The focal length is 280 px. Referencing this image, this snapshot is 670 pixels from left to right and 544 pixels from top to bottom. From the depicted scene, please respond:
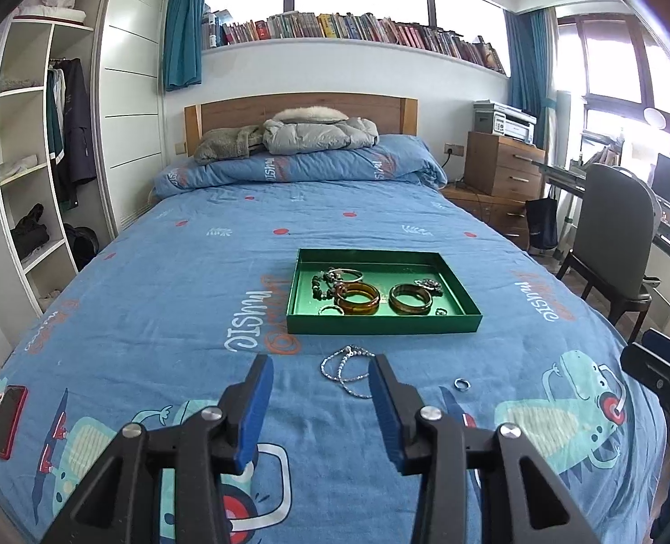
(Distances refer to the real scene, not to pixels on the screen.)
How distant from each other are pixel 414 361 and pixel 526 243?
206.7cm

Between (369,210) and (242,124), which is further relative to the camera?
(242,124)

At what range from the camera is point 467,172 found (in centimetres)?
190.0

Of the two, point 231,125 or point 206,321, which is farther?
point 231,125

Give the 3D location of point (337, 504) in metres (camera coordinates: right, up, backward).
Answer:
(0.005, -0.220, -0.194)

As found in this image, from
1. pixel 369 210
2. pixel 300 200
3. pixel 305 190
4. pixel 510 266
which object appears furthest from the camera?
pixel 305 190

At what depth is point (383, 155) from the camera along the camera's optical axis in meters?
1.367

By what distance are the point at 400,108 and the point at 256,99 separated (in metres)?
0.965

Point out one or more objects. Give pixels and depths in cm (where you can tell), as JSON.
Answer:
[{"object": "blue bed cover", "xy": [167, 300], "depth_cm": 45.8}, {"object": "silver bead necklace", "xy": [348, 370]}]

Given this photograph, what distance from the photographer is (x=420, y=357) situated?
14.04 inches

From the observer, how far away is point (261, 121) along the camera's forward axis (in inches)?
62.80

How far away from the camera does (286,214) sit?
875 mm

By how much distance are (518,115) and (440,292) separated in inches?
73.12

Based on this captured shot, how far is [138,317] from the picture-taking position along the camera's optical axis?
40.8 centimetres

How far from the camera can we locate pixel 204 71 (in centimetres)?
139.5

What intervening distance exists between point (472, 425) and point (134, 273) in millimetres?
739

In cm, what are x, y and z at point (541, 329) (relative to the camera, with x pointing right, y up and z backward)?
(37.9, -9.8, -39.5)

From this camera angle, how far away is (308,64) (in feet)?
4.843
